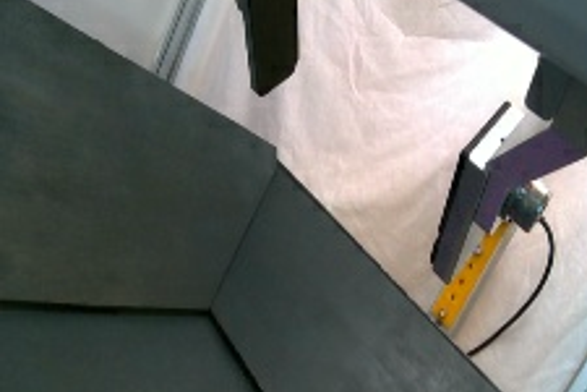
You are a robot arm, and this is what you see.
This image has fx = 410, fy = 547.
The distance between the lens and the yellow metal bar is 56 cm.
